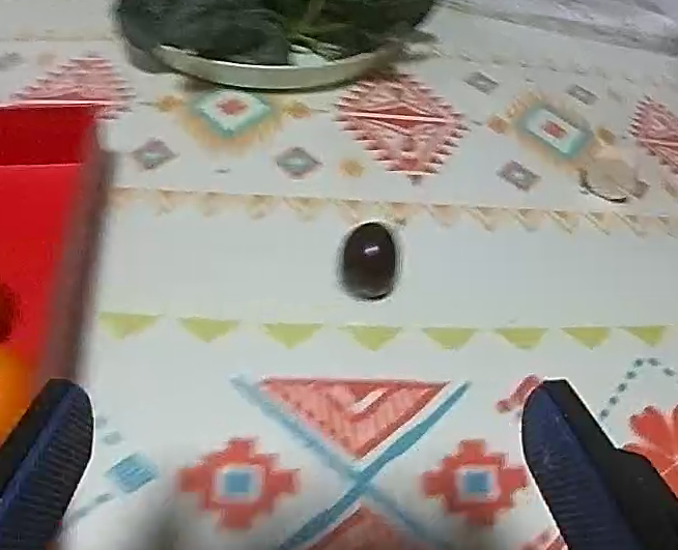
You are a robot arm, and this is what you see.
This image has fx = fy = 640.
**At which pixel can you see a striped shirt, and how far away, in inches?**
Not in the image.

**Tell me the distance between the camera and the dark round fruit. Answer in inches. Just the number.**
9.5

